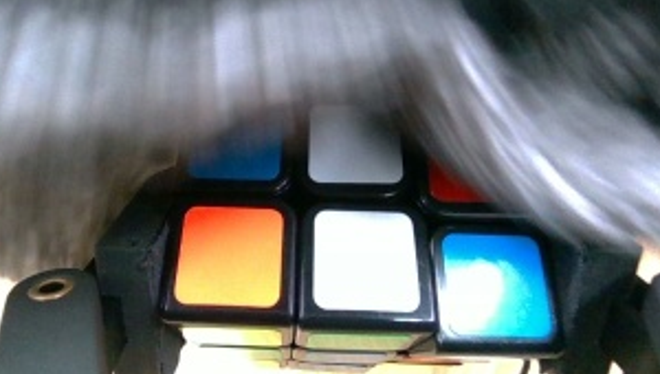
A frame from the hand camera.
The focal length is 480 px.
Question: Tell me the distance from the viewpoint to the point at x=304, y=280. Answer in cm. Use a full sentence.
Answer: The point at x=304, y=280 appears at a camera distance of 7.6 cm.

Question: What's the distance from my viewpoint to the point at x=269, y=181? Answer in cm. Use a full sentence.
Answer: The estimated depth of the point at x=269, y=181 from the camera is 8.4 cm.

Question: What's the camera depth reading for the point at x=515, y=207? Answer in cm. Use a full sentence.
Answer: Seen from the camera, the point at x=515, y=207 lies at a depth of 8.0 cm.

